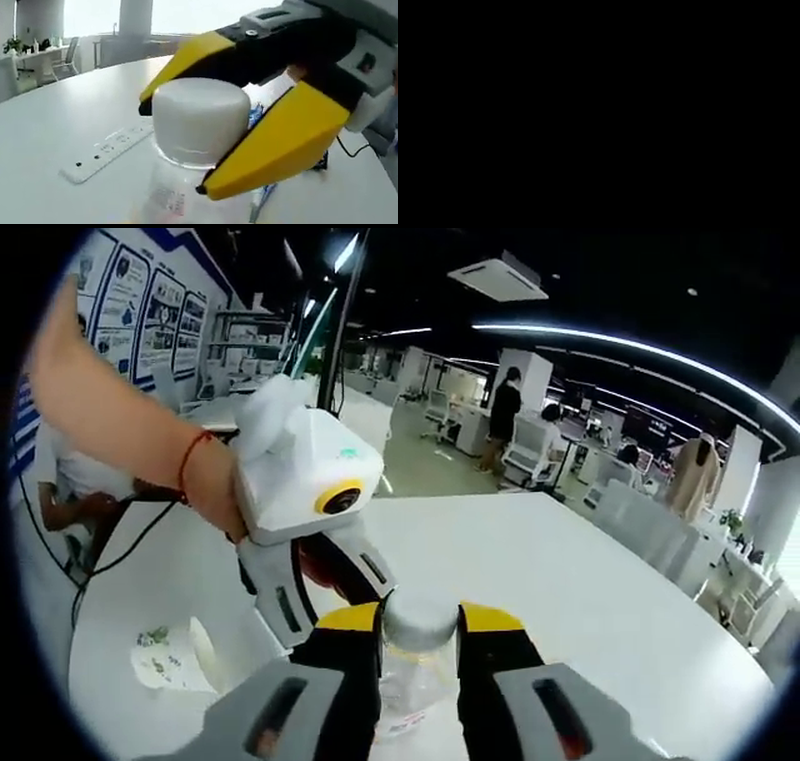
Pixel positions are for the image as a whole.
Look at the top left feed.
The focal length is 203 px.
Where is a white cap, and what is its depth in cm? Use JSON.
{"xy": [201, 110], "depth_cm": 6.0}
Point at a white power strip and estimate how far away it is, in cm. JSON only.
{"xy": [107, 153], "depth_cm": 32.6}
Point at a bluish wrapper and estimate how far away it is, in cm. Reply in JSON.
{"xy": [261, 193], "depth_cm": 25.5}
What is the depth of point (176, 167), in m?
0.07
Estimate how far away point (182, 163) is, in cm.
6.9
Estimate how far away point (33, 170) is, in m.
0.26
